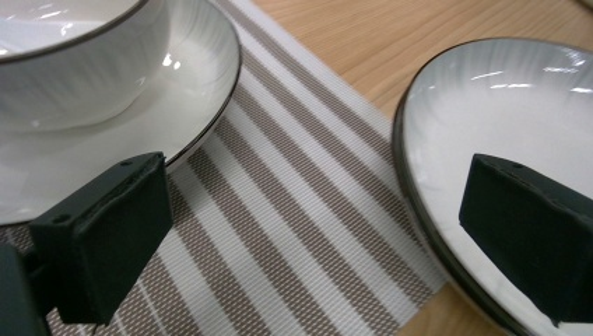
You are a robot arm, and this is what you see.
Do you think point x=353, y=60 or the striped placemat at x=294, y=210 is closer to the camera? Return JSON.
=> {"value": "striped placemat at x=294, y=210"}
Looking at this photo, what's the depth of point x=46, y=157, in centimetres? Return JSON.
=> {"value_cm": 15.6}
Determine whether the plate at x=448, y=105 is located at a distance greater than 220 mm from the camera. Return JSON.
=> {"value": false}
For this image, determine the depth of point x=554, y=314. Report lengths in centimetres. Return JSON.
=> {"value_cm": 6.4}
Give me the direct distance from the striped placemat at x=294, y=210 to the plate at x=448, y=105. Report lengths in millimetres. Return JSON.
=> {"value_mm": 108}
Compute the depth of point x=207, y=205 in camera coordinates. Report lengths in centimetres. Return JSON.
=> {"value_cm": 15.3}
